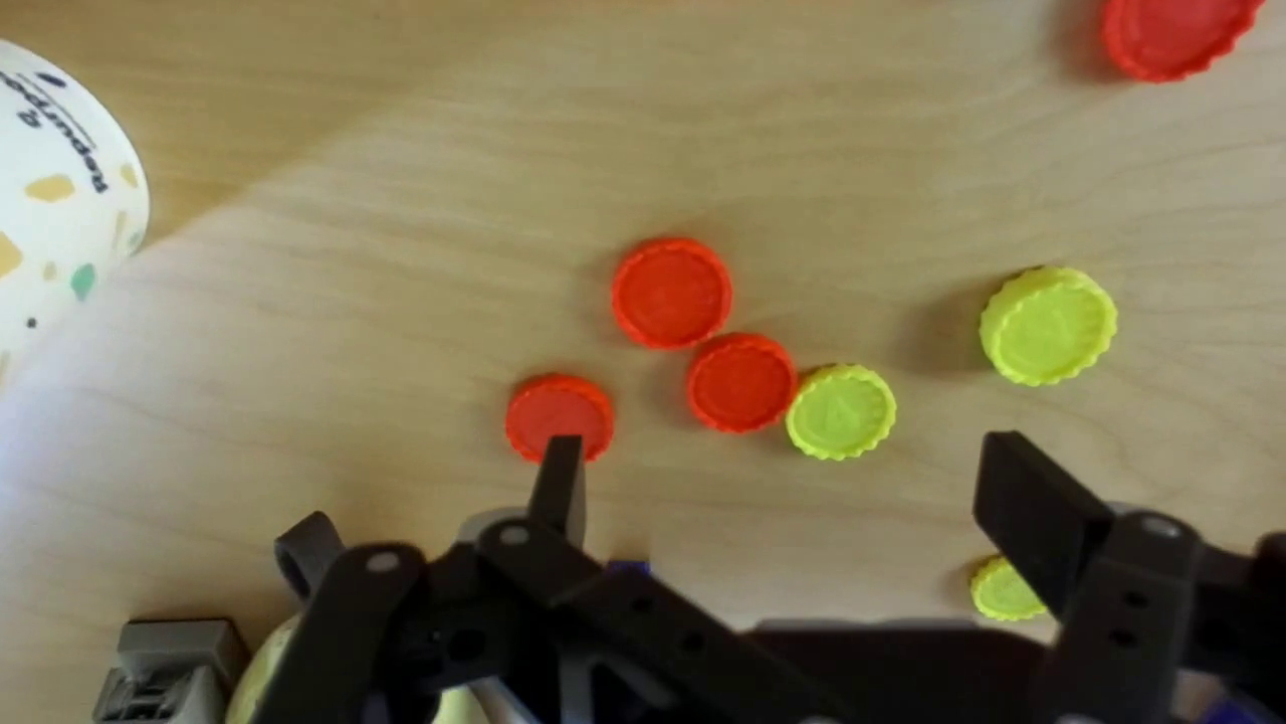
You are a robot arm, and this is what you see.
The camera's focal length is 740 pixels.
**Suppose the camera were aimed squarely at the thicker-looking yellow chip located at (1049, 328). Which way, right or left, should it pan to center the red chip located at (741, 384)?**
left

**To keep a tool well away from the thicker-looking yellow chip located at (1049, 328), on which side of the red chip located at (741, 384) should it wait, right or left in the image?**
left

